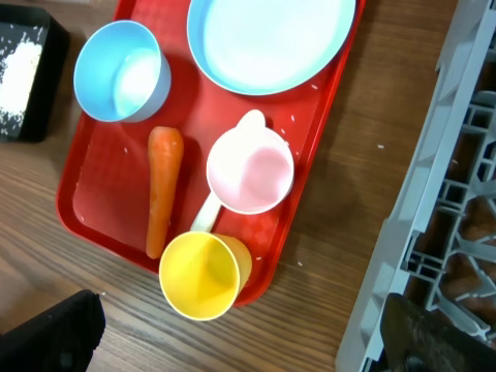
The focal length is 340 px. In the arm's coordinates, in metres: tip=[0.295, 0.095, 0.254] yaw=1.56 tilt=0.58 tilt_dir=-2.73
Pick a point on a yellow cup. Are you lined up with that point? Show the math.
Yellow cup: at (206, 258)
Going straight down, the gripper lands at: (307, 243)
Offset right in the picture ~ -0.104 m
Offset up in the picture ~ -0.017 m
Picture right, in the arm's axes = (cos(yaw), sin(yaw)) = (cos(1.56), sin(1.56)) = (0.011, 1.000)
Picture up, in the arm's axes = (-sin(yaw), cos(yaw)) = (-1.000, 0.011)
Move = offset right * picture right + offset up * picture up = -0.104 * (0.011, 1.000) + (-0.017) * (-1.000, 0.011) = (0.016, -0.104) m
Target = tip + move = (0.295, 0.095) + (0.016, -0.104) = (0.311, -0.009) m
Length of the move = sqrt(0.016**2 + (-0.104)**2) = 0.105 m
Lined up (within 0.02 m)? 0.105 >= 0.02, so no
